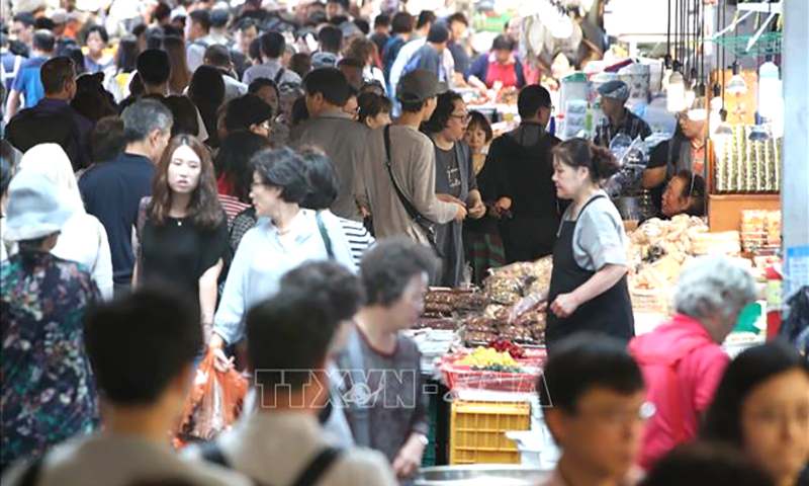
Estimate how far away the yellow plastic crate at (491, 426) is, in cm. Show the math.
Endpoints: (449, 427), (530, 427)
Real size: about 33.5 cm
Size in the image = 530 - 449 = 81 px
Focal length: about 3590 px
Depth = focal length * real size / size in the image = 3590 * 33.5 / 81 = 1484.8 cm
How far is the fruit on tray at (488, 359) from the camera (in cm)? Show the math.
Endpoints: (454, 361), (522, 363)
Real size: about 30.1 cm
Size in the image = sqrt((522 - 454)^2 + (363 - 361)^2) = 68 px
Depth = focal length * real size / size in the image = 3590 * 30.1 / 68 = 1589.1 cm
